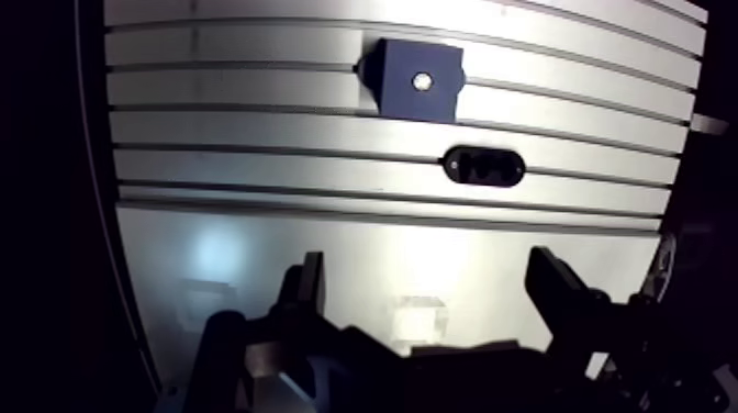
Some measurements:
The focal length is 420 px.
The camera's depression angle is 67°.
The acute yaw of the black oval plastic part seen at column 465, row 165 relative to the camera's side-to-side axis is 0°.
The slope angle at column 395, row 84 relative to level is 2°.
